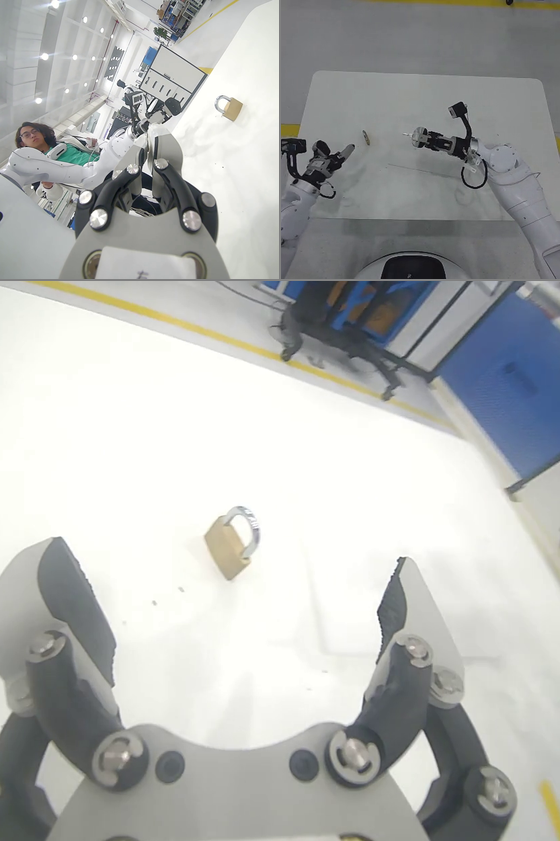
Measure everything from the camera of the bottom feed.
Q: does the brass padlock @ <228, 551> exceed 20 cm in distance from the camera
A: yes
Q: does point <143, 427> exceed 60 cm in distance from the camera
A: no
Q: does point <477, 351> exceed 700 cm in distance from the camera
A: no
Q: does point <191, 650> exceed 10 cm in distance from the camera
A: yes
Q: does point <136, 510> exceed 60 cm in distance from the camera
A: no
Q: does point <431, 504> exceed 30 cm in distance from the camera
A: yes
